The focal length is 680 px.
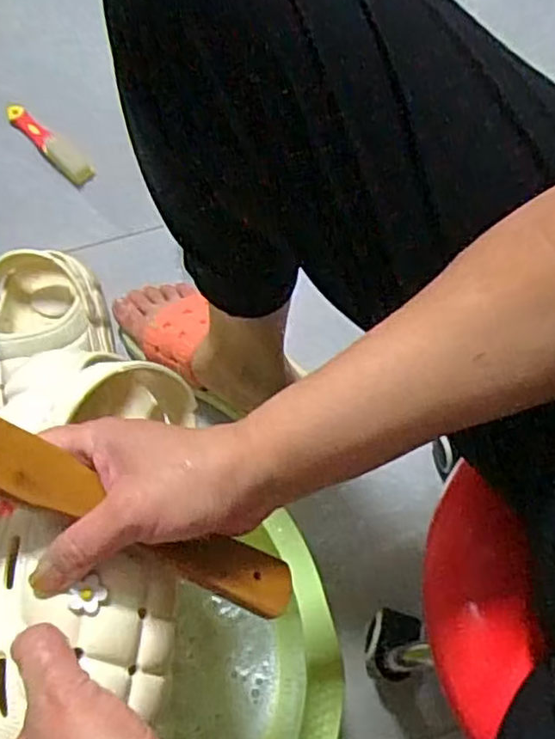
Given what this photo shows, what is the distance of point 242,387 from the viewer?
64.3 cm

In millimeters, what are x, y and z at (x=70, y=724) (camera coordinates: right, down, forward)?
(-83, 144, 264)

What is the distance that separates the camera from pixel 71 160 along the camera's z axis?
824 millimetres

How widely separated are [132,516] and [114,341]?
1.549 feet

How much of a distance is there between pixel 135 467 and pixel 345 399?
104 millimetres

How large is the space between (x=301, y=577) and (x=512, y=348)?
25.5 cm

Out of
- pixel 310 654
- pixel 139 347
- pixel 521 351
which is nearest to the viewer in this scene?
pixel 521 351

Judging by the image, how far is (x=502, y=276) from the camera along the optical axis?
31.1cm

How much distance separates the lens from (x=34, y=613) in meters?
0.318

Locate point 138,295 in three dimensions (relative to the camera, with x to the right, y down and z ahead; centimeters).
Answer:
(-15.0, -7.8, 72.8)

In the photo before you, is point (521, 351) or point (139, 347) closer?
point (521, 351)

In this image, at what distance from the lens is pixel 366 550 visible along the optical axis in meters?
0.648

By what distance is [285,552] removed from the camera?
1.590ft

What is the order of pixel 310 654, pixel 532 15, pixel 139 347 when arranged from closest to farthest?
pixel 310 654 < pixel 139 347 < pixel 532 15

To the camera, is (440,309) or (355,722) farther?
(355,722)

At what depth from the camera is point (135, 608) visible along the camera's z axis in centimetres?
32.9

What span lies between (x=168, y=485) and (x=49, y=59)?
795 mm

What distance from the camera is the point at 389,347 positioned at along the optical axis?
0.320m

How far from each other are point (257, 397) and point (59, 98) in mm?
494

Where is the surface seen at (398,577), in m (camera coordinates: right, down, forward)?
(0.118, 0.205, 0.651)

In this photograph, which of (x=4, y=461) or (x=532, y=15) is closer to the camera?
(x=4, y=461)

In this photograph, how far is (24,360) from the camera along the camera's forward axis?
0.638m

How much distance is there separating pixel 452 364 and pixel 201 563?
15.8 centimetres
